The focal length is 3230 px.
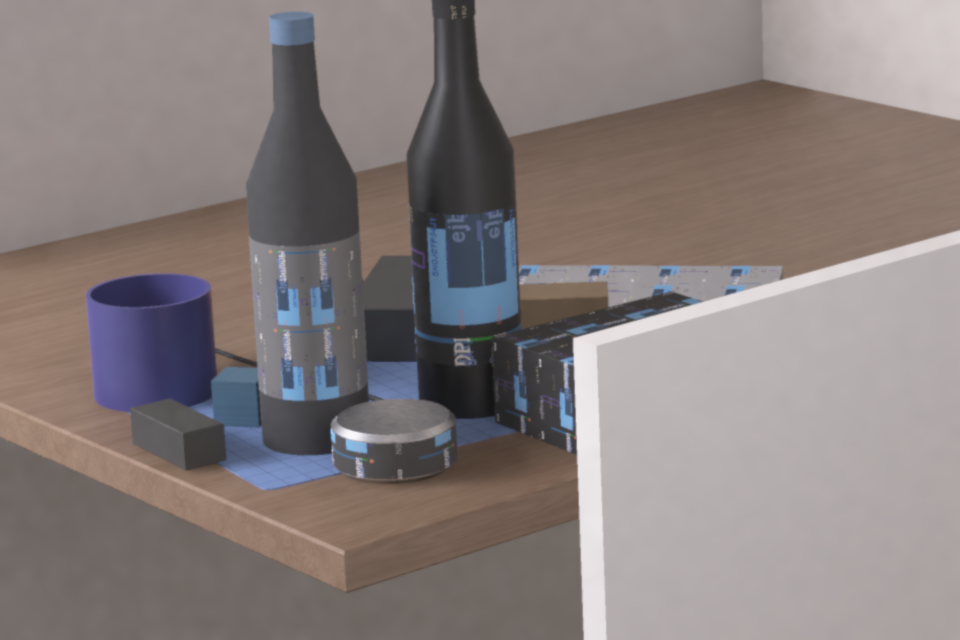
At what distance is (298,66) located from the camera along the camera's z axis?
2.179m

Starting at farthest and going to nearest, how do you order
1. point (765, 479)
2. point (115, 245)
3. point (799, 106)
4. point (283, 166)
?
point (799, 106) → point (115, 245) → point (283, 166) → point (765, 479)

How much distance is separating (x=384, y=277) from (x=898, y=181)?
598 millimetres

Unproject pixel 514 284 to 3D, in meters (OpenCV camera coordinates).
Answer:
(0.024, -0.025, 2.289)

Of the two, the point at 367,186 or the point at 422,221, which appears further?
the point at 367,186

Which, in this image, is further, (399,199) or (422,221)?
(399,199)

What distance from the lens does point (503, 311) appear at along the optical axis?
7.490 ft

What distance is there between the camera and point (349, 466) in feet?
7.136

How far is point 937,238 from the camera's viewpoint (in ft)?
6.455

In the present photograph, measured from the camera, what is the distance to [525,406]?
88.53 inches

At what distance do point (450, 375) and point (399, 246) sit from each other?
18.72 inches

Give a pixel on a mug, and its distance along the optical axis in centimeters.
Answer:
[151,340], 232.5 centimeters

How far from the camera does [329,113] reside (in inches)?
117.09

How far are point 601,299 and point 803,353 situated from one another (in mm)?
517

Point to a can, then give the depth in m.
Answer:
[394, 441], 2.158 m

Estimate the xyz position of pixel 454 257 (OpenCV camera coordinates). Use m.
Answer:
(-0.018, -0.044, 2.261)

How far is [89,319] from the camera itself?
235.1cm

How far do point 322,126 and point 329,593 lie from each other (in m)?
0.978

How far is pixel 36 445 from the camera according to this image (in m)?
2.349
